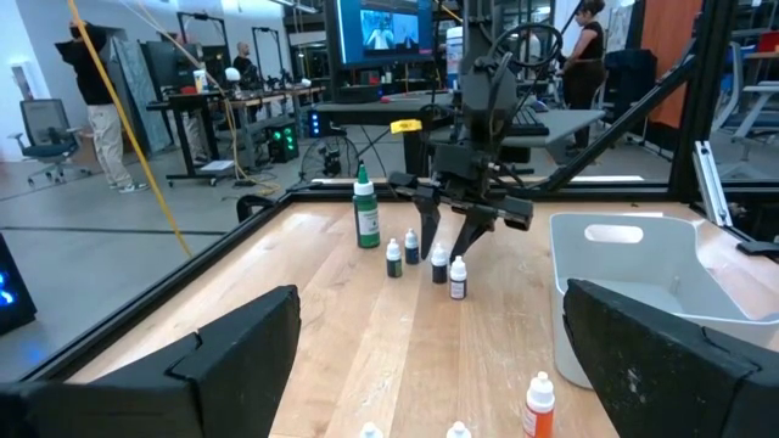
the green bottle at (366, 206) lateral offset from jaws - 0.048 meters to the left
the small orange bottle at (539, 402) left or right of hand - right
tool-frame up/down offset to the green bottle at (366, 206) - 0.112 meters down
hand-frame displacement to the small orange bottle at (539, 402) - 0.087 meters to the right, 0.145 meters down, 0.108 meters forward
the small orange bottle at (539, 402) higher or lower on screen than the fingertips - lower
